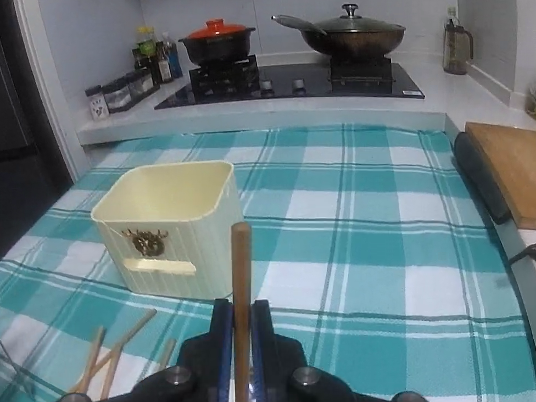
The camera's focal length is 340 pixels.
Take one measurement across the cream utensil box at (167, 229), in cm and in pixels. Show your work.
True size: about 18.0 cm
Opposite edges: (164, 163), (171, 296)
Size in pixels = sqrt((171 - 164)^2 + (296 - 163)^2) = 133 px
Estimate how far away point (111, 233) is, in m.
0.372
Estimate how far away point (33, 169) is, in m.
1.024
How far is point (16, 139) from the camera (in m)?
0.970
